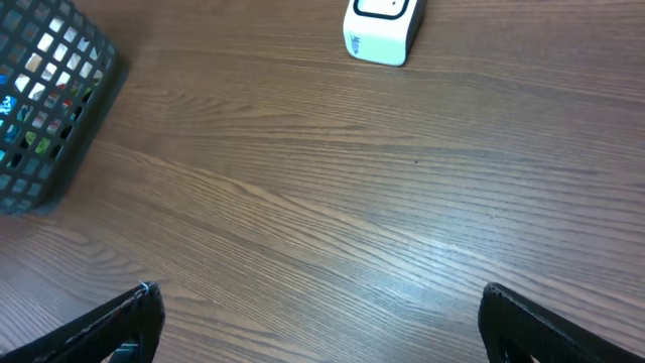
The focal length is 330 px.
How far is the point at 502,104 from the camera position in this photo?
0.40 metres

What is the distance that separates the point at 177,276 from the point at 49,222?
1.021ft

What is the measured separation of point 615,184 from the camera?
33.4 centimetres

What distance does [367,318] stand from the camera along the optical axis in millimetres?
365

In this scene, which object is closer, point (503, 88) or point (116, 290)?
point (503, 88)

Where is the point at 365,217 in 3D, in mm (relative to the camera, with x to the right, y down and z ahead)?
(57, 46, 403)

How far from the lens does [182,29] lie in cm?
63.7

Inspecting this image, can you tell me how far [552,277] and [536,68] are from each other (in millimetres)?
249

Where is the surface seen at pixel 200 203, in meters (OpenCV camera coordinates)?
(-0.178, 0.035, 0.488)

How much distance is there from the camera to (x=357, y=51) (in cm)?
46.9

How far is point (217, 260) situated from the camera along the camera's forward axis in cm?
44.7

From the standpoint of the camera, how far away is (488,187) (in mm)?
370

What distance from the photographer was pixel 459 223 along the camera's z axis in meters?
0.37

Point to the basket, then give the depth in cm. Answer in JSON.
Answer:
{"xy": [45, 101], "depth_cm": 51.0}

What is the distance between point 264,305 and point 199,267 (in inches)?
4.49

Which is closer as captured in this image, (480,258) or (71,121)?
(480,258)

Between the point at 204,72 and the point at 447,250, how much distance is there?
491 millimetres

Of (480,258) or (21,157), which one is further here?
(21,157)
